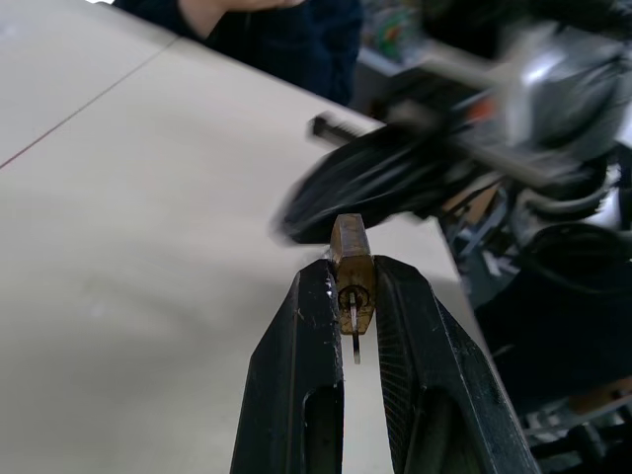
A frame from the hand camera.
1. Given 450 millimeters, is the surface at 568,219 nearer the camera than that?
Yes.
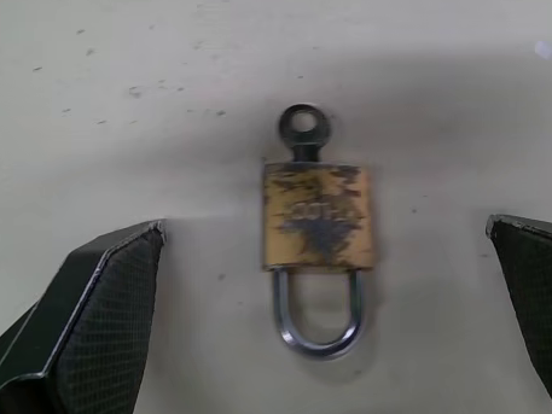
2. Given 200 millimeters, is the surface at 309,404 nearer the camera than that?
Yes.
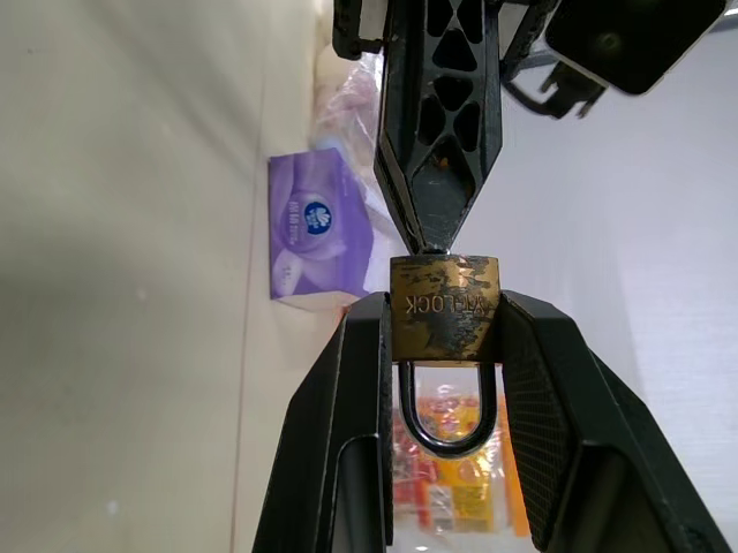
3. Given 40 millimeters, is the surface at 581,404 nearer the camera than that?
No.
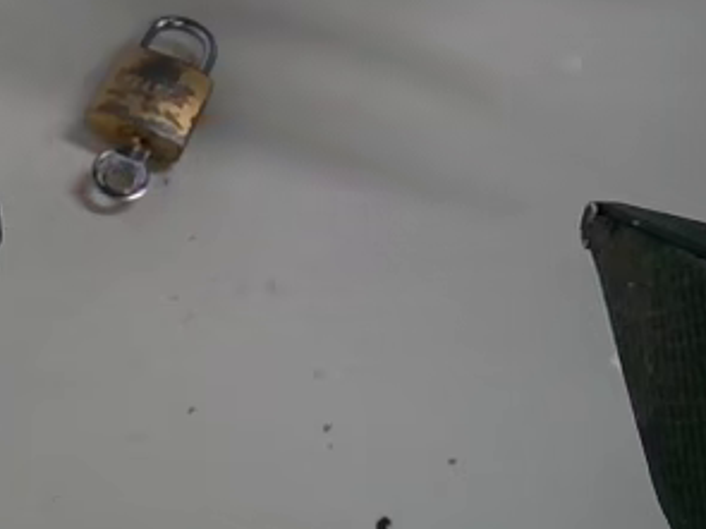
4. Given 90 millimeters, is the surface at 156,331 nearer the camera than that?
No.
